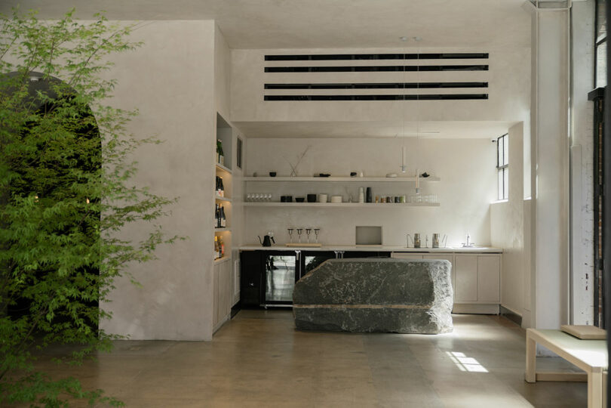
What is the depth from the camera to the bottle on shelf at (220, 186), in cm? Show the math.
Opposite edges: (219, 176), (220, 196)
Actual span across the line of sight ~ 26.6 cm
Apparent span = sqrt((220 - 219)**2 + (196 - 176)**2) = 20 px
Focal length ~ 540 px
Depth = focal length * actual span / apparent span = 540 * 26.6 / 20 = 718.2 cm
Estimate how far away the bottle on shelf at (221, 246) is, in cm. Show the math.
Opposite edges: (221, 236), (222, 257)
Actual span across the line of sight ~ 28.7 cm
Apparent span = sqrt((222 - 221)**2 + (257 - 236)**2) = 21 px
Depth = focal length * actual span / apparent span = 540 * 28.7 / 21 = 738.0 cm
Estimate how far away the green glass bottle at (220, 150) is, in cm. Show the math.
Opposite edges: (218, 139), (221, 164)
Actual span across the line of sight ~ 33.3 cm
Apparent span = sqrt((221 - 218)**2 + (164 - 139)**2) = 25 px
Depth = focal length * actual span / apparent span = 540 * 33.3 / 25 = 719.3 cm
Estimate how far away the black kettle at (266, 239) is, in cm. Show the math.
Opposite edges: (258, 241), (275, 241)
Actual span across the line of sight ~ 27.0 cm
Apparent span = 275 - 258 = 17 px
Depth = focal length * actual span / apparent span = 540 * 27.0 / 17 = 857.6 cm
